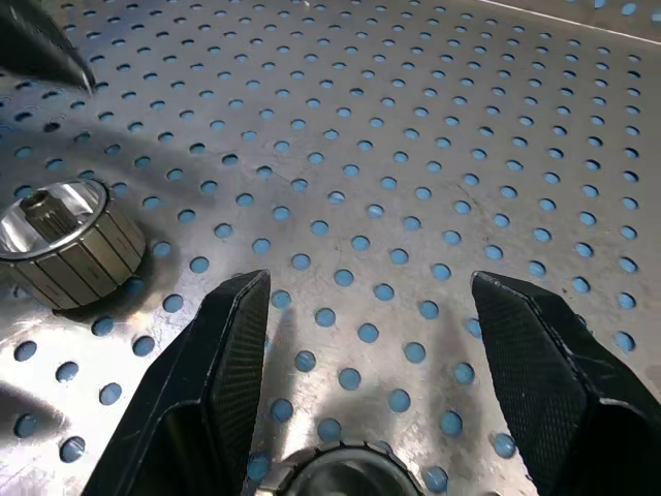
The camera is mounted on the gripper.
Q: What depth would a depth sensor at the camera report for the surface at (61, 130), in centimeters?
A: 17
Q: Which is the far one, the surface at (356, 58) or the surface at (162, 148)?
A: surface at (356, 58)
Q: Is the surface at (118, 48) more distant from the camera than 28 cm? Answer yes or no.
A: no
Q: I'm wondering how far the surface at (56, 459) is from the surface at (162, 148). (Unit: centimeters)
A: 11
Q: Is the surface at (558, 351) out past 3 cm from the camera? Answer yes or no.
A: yes
